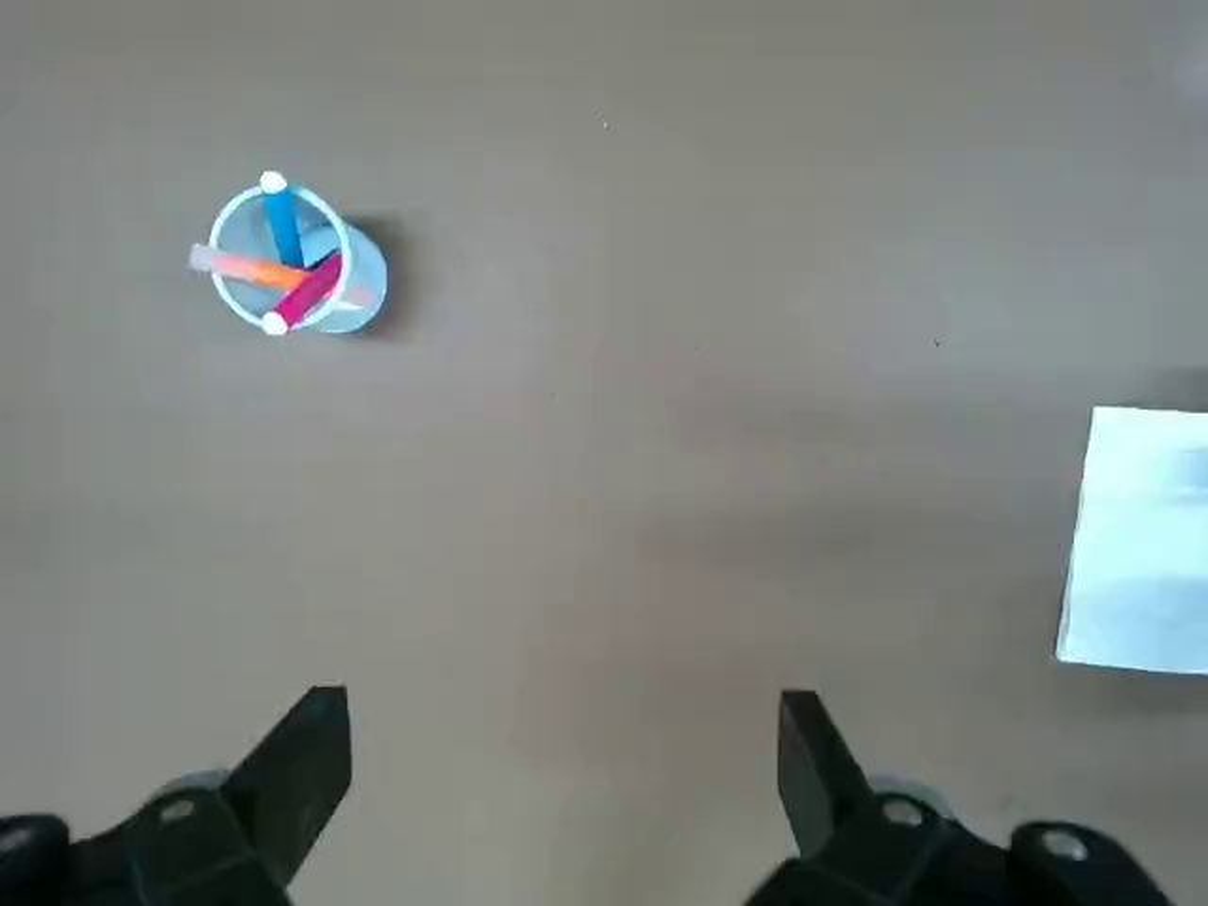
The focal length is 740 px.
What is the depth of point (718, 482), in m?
0.582
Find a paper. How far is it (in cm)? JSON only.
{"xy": [1135, 612], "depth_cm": 59.3}
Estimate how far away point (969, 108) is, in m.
0.542
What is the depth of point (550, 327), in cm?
56.6
